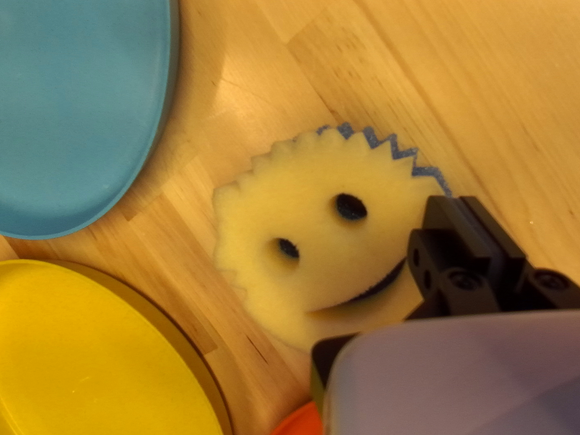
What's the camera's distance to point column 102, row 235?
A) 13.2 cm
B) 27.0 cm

B

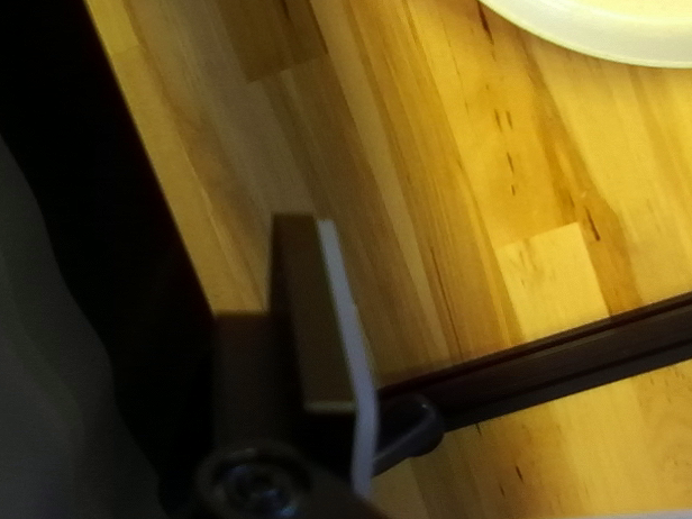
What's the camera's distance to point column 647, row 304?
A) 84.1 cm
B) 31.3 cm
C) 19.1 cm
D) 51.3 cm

D

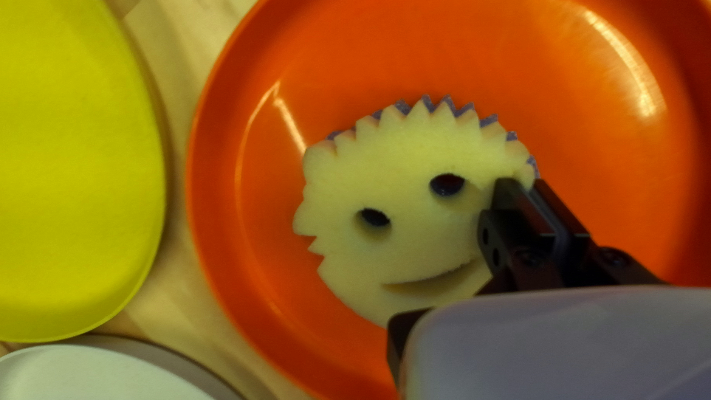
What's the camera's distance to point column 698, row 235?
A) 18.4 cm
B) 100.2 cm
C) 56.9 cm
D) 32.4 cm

A

